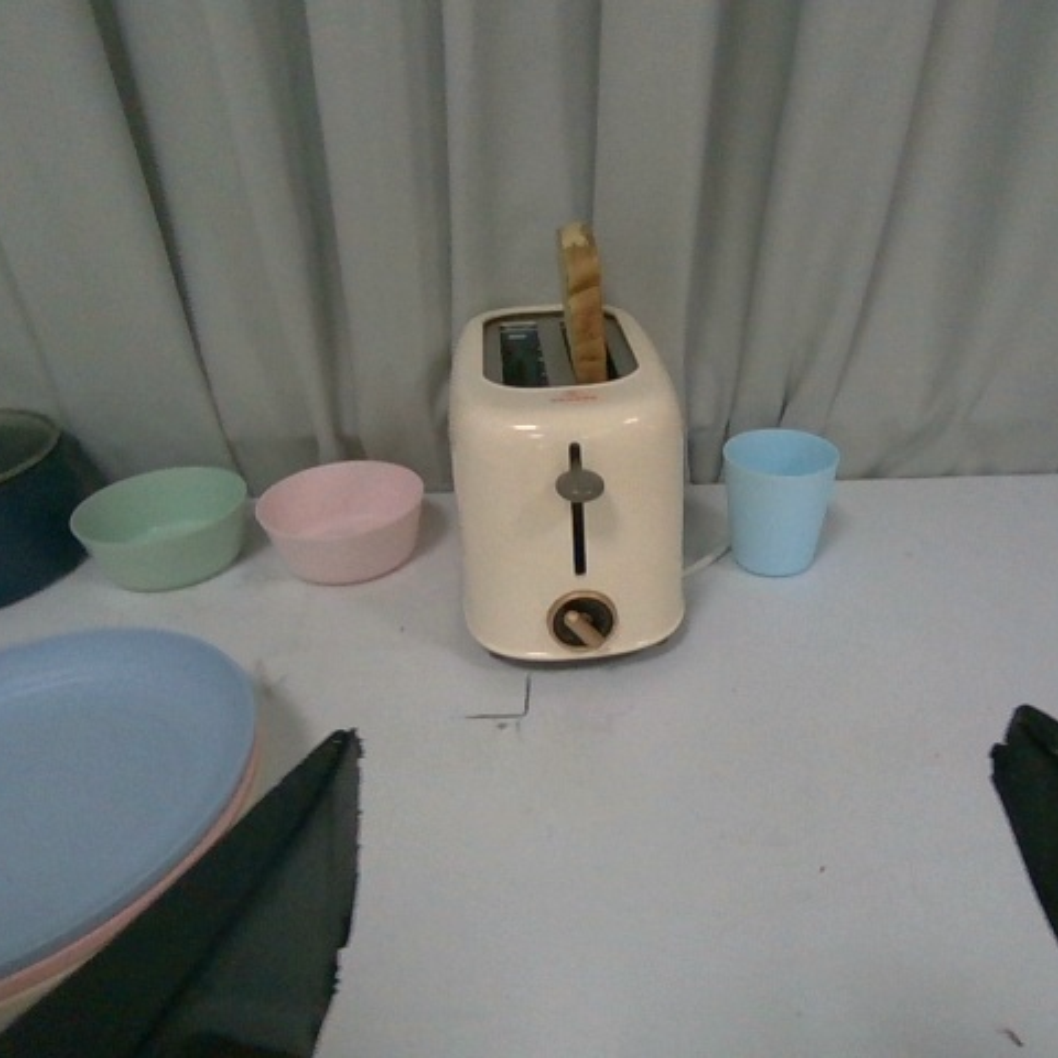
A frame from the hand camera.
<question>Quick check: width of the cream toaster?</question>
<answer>12 cm.</answer>
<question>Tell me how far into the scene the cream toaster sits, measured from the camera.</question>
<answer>44 cm.</answer>
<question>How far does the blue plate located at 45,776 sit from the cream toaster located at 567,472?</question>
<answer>32 cm.</answer>
